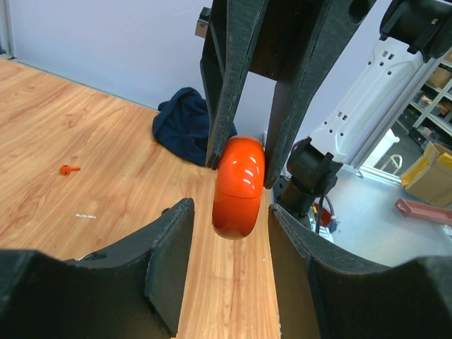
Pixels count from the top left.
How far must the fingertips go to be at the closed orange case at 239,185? 4.4 centimeters
